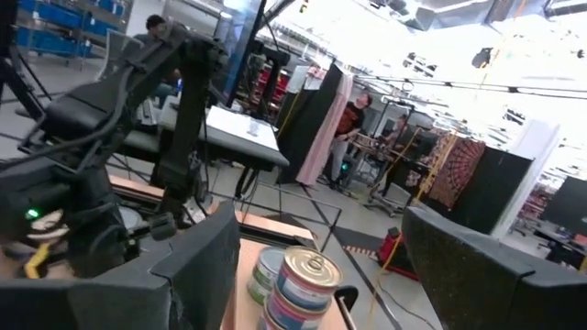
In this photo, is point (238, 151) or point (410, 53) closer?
point (238, 151)

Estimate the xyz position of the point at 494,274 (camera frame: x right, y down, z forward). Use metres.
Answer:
(0.043, 0.024, 0.065)

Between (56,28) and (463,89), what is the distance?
20.226 feet

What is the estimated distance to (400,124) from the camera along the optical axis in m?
4.656

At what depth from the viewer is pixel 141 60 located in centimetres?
39.5

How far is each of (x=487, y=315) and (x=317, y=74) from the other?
4.347 meters

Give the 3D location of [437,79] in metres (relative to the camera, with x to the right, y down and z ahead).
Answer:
(2.339, -1.457, 4.932)

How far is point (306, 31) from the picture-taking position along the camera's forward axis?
4.663 metres

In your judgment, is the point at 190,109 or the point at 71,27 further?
the point at 71,27

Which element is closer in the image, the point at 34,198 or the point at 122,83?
the point at 34,198

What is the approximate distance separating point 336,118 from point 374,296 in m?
2.149

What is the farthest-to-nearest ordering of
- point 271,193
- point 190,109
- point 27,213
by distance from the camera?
point 271,193 → point 190,109 → point 27,213

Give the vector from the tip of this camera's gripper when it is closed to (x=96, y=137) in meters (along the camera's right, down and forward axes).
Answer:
(-0.232, -0.051, 0.215)

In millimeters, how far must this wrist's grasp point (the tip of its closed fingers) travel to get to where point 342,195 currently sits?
4741

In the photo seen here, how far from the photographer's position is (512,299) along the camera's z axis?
0.061 metres

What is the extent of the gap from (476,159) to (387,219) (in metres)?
2.171

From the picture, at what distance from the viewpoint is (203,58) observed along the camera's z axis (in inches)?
19.30

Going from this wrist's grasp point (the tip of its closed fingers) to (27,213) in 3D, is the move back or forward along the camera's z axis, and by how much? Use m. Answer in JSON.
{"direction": "forward", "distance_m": 0.171}

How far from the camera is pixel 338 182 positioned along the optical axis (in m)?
4.824

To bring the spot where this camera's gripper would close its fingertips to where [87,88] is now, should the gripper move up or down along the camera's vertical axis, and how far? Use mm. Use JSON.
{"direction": "up", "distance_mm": 110}

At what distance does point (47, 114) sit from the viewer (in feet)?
1.046

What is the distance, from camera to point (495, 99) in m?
4.445

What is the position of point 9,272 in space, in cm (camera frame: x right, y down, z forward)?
(-39.8, 14.7, 40.7)

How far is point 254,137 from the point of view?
1.186 meters

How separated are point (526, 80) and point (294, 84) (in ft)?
10.541

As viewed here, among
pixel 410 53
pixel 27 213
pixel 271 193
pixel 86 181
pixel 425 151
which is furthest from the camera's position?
pixel 410 53

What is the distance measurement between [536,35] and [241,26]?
4.079 m
